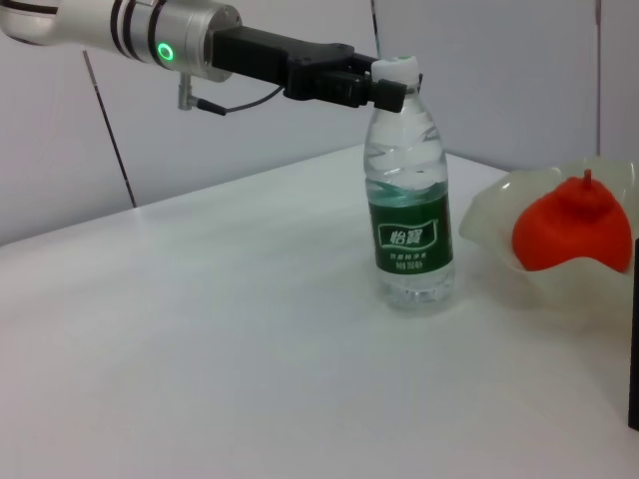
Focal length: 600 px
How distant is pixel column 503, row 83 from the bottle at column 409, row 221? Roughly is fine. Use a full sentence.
The segment joining the bottle at column 409, row 221 and pixel column 503, row 83 has a length of 337 mm.

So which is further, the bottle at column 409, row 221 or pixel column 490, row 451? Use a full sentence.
Between the bottle at column 409, row 221 and pixel column 490, row 451, the more distant from the lens is the bottle at column 409, row 221.

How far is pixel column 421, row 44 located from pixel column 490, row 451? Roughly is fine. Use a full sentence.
The segment joining pixel column 421, row 44 and pixel column 490, row 451 has a length of 610 mm.

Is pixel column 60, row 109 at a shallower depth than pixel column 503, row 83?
no

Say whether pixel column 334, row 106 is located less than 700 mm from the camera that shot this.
no

